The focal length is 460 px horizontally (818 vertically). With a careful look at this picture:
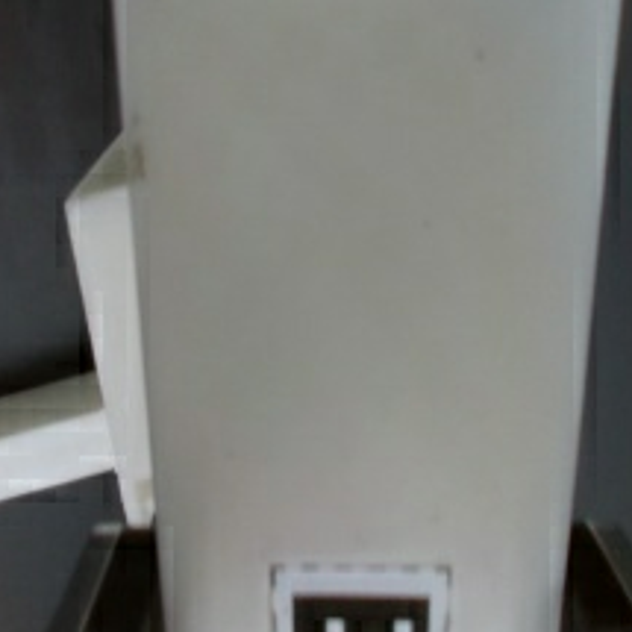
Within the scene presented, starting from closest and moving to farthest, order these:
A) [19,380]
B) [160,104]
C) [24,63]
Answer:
[160,104] < [24,63] < [19,380]

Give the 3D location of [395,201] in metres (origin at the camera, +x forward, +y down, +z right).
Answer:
(0.062, -0.009, 0.011)

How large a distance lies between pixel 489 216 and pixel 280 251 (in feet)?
0.092

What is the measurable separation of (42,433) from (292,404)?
215 millimetres

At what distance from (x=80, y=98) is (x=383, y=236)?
0.713 feet

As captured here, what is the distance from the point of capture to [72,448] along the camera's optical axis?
23.4cm

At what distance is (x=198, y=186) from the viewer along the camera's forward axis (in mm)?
62

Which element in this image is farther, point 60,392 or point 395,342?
point 60,392

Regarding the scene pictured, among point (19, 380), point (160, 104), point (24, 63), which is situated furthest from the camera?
point (19, 380)

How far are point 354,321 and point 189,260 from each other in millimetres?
23

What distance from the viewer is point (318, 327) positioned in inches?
2.55

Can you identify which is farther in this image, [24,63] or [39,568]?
[39,568]

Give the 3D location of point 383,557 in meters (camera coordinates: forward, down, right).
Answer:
(0.070, 0.020, 0.010)

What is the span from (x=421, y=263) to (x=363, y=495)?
0.069 ft

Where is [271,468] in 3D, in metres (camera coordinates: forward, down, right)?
(0.068, 0.013, -0.006)

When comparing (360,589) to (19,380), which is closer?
(360,589)

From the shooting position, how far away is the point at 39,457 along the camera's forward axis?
23.5cm

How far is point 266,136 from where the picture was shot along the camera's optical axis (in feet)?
0.199

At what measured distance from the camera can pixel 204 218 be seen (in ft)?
0.205

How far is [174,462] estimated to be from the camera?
0.068 m

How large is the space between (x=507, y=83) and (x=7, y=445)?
0.256 metres

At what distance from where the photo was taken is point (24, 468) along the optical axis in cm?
23.5

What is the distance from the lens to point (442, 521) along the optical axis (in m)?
0.069
